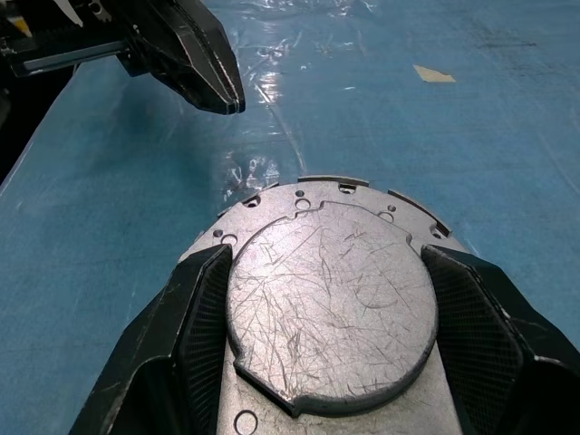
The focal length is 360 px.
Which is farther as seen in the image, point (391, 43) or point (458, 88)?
point (391, 43)

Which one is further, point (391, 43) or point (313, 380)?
point (391, 43)

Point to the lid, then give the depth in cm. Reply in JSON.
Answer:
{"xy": [330, 294], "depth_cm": 8.8}

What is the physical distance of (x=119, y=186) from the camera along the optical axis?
0.191 m

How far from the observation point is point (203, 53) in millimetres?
128

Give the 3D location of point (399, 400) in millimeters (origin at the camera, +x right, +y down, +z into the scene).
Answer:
(24, 38, 76)

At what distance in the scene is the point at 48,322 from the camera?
140 millimetres

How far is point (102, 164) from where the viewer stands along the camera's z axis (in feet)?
0.667

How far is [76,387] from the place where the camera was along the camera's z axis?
12.3 cm

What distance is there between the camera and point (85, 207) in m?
0.181

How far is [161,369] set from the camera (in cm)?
6.1

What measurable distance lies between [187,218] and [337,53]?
20.9 centimetres

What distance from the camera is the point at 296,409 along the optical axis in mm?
72

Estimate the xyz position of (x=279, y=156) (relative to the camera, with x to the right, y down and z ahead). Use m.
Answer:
(-0.003, -0.037, 0.207)

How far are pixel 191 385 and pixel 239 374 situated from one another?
0.015m

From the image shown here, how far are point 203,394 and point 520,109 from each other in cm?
27.0

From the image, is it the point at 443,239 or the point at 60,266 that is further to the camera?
the point at 60,266
